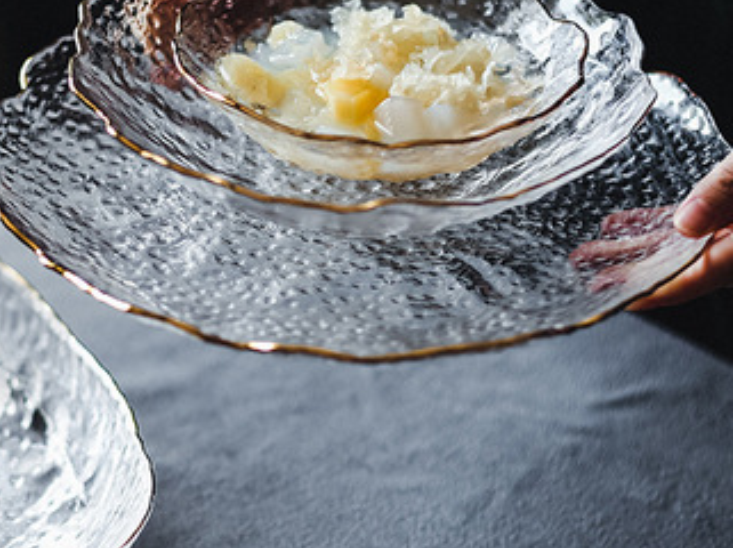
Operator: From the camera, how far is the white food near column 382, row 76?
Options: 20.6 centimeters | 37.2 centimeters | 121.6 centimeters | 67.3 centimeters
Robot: 67.3 centimeters
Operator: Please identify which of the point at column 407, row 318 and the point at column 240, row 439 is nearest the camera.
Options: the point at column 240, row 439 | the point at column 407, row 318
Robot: the point at column 407, row 318
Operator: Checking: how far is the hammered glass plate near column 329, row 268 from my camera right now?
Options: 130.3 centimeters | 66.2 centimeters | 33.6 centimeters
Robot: 66.2 centimeters
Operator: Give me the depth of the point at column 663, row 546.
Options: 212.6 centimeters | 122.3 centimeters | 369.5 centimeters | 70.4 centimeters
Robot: 70.4 centimeters
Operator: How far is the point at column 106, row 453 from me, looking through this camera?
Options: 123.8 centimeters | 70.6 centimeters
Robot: 70.6 centimeters
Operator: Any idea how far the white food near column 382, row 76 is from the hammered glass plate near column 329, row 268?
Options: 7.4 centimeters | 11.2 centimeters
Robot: 7.4 centimeters
